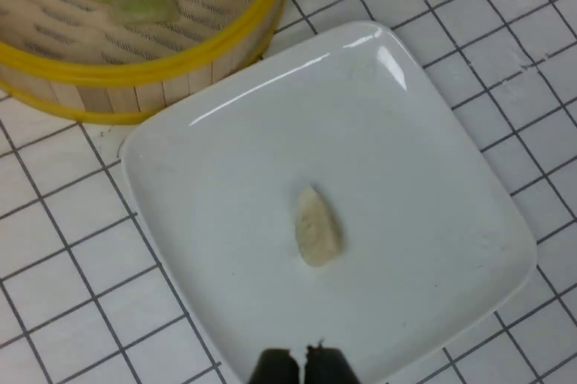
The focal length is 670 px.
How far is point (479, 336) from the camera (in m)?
0.471
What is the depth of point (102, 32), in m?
0.463
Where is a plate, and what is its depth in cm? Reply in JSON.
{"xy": [330, 119], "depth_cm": 49.6}
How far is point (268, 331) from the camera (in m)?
0.448
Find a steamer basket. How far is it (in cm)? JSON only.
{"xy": [98, 72], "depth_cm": 41.5}
